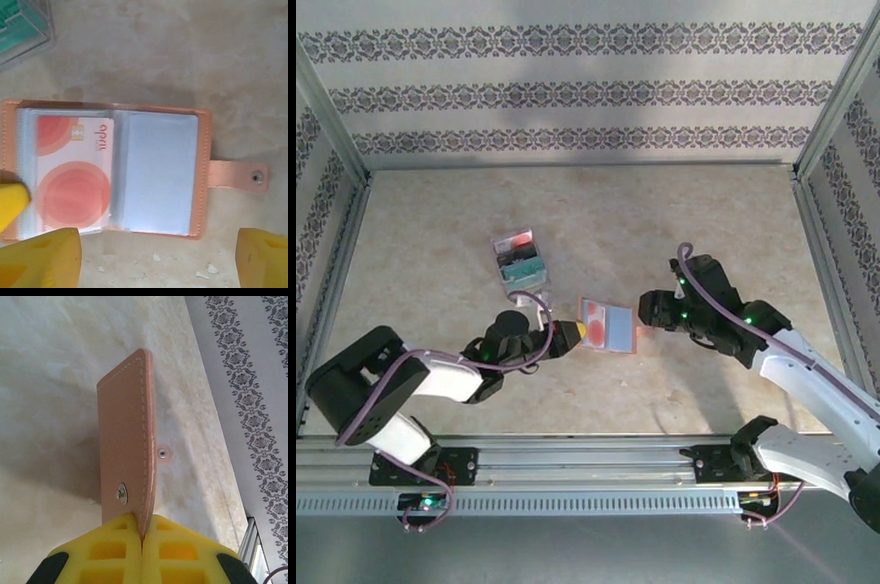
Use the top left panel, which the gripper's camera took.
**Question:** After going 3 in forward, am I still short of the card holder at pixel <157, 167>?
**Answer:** Yes.

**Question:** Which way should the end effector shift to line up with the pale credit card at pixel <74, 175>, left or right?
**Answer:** Left.

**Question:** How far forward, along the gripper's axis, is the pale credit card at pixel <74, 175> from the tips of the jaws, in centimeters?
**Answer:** 11.3 cm.

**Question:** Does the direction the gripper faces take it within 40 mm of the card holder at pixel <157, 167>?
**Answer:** No.

